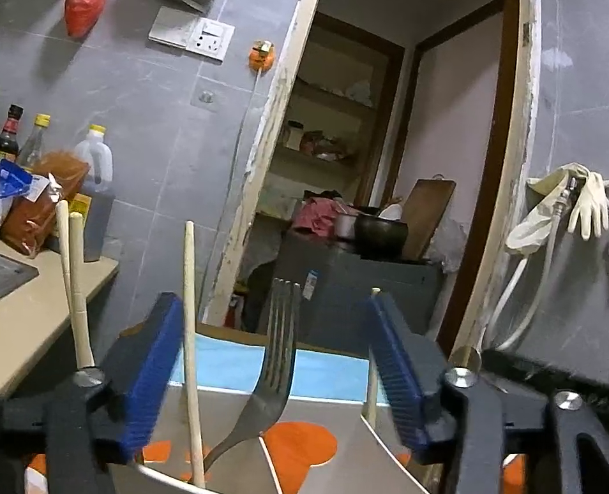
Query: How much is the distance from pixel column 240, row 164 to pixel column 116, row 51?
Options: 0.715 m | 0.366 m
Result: 0.366 m
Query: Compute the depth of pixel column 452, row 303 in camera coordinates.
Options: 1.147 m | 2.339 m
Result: 1.147 m
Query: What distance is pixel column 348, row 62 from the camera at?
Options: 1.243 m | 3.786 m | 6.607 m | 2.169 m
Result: 2.169 m
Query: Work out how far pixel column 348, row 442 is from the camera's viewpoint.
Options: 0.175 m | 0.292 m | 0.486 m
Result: 0.175 m
